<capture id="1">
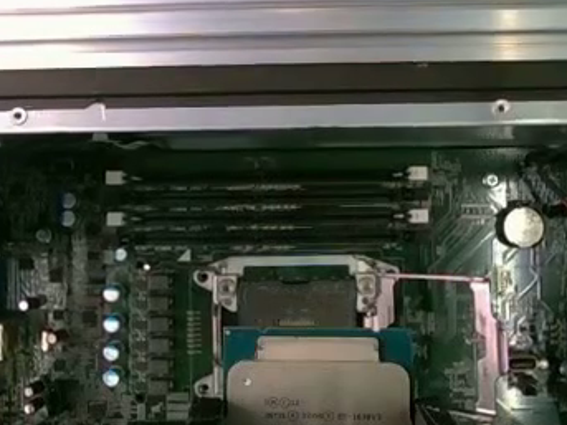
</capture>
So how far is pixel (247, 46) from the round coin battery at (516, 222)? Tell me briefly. Looks like 6.6 inches.
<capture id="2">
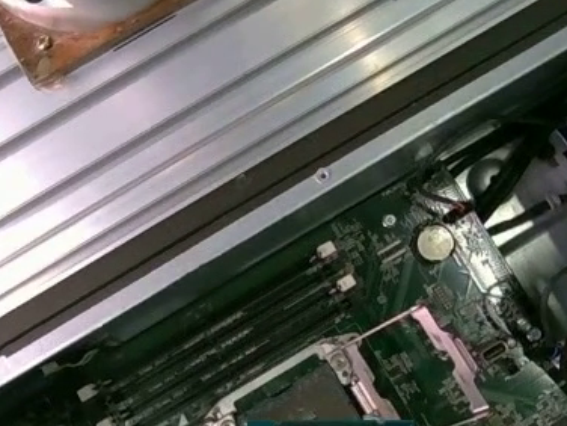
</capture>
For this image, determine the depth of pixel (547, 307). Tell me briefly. Approximately 13.2 inches.
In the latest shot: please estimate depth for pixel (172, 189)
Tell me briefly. Its depth is about 14.3 inches.
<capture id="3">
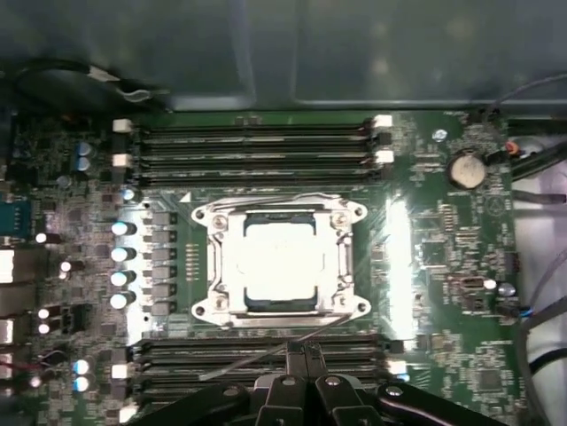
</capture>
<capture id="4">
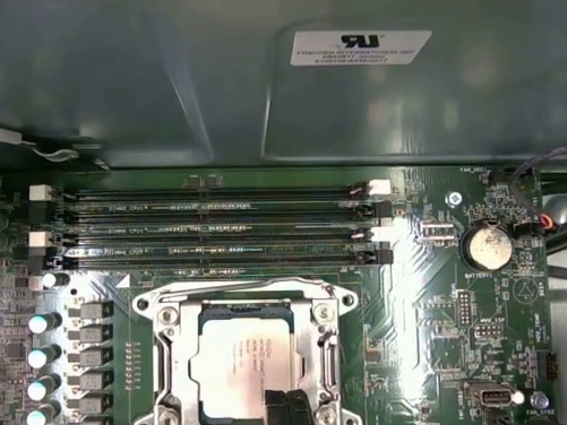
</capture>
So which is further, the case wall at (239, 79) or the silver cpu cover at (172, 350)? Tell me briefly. I'd go with the silver cpu cover.
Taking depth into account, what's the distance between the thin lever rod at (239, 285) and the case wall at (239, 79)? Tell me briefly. Somewhere around 4.2 inches.
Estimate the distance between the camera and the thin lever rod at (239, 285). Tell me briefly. Maybe 7.9 inches.
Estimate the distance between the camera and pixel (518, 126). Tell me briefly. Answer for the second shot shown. About 14.0 inches.
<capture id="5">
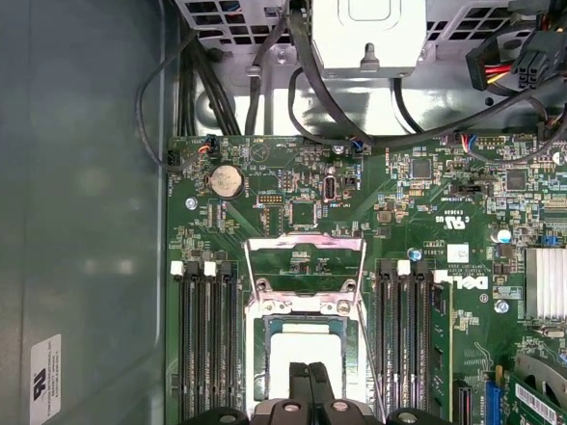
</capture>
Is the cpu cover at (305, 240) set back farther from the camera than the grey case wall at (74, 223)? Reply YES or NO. YES.
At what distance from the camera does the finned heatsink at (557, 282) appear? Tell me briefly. Around 8.7 inches.
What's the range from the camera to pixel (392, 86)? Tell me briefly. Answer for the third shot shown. The depth is 7.4 inches.
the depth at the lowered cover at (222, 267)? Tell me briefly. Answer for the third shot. Its depth is about 7.9 inches.
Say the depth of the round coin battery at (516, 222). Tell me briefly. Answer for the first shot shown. It's 12.8 inches away.
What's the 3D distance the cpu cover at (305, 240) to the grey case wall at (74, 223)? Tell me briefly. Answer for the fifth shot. I get 5.0 inches.
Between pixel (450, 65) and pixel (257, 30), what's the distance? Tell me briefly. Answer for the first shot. About 7.5 inches.
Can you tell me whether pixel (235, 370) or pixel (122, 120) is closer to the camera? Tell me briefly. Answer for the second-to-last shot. Pixel (122, 120), it seems.
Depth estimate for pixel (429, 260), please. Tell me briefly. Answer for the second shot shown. Estimated at 12.9 inches.
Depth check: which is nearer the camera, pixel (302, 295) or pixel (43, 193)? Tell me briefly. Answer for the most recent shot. Pixel (43, 193) is closer to the camera.
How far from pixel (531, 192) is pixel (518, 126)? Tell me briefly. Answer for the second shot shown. About 1.6 inches.
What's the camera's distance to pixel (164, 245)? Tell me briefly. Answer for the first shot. 13.1 inches from the camera.
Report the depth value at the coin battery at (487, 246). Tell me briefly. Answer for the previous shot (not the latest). Depth: 8.3 inches.
